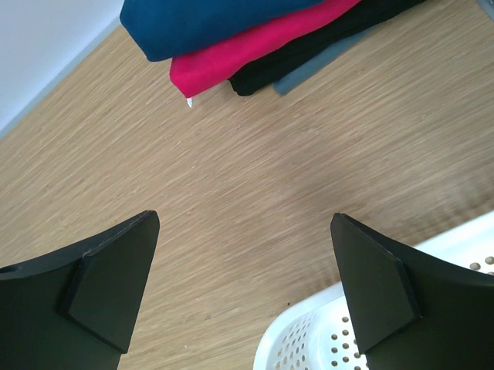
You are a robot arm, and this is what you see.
Query: my fingertips and the blue cloth @ (309, 68), less than 40 cm apart? Return a boolean.
Result: True
